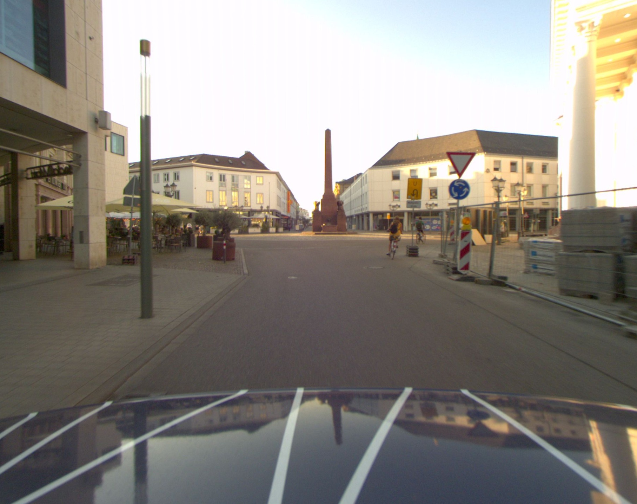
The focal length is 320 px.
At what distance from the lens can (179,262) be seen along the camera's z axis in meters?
13.0

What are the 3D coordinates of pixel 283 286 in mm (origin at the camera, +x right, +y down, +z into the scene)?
(-961, 900, 8538)

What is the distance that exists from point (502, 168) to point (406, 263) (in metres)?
46.2

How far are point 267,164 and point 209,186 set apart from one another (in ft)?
76.5

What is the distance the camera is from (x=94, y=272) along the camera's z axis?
9.83 metres

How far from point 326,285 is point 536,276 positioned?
237 inches

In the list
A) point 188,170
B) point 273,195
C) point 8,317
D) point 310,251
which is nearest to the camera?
point 8,317

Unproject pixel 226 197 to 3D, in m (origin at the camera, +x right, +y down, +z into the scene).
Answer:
(-16.13, -9.55, 54.23)

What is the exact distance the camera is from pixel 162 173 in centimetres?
5199

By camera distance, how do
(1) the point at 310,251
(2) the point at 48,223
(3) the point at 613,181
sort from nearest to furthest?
(1) the point at 310,251
(2) the point at 48,223
(3) the point at 613,181

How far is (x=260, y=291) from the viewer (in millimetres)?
8010

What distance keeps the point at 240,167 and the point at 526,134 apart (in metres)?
51.6

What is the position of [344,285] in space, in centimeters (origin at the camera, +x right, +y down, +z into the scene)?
(64, 83, 834)

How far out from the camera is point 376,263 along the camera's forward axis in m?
12.2

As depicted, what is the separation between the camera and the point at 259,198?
65643 mm

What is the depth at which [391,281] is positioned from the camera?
867 cm

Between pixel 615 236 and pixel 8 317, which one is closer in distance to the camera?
pixel 8 317

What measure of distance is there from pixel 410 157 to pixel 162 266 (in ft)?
177

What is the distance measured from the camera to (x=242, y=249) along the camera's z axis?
2006cm

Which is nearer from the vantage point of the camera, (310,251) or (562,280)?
(562,280)

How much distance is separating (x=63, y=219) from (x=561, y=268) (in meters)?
33.3

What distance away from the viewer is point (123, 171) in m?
38.2

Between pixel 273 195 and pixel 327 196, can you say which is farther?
pixel 273 195
